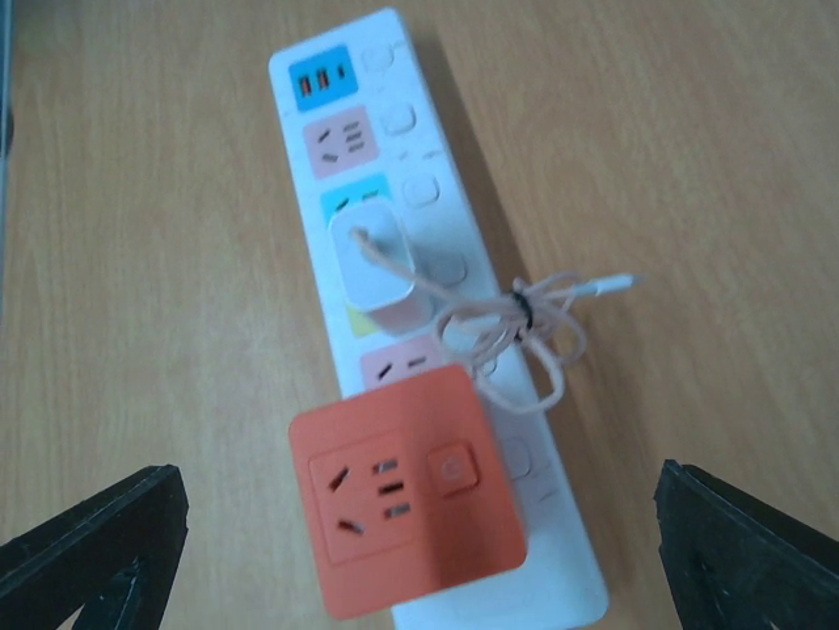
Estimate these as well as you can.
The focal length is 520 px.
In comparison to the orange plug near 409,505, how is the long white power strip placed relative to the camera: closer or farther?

Farther

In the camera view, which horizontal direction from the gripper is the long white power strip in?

Left

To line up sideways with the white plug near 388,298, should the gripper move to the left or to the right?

Left

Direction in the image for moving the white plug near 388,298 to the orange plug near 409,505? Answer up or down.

Down

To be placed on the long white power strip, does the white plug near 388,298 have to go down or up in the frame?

Up

